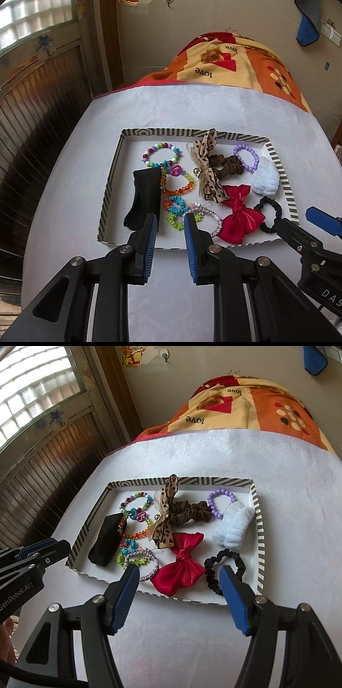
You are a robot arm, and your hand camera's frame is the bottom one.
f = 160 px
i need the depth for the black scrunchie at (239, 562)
20.4 cm

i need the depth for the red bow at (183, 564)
22.2 cm

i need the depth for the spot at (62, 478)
47.9 cm

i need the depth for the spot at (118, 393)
56.0 cm

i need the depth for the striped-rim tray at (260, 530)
21.5 cm

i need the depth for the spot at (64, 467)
47.6 cm

